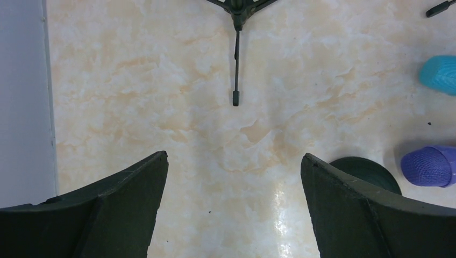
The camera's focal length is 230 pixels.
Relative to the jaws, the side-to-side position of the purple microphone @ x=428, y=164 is twenty-two centimetres to the right.
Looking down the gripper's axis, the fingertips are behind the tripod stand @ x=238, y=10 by twenty-three centimetres.
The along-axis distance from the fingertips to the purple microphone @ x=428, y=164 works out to five centimetres.
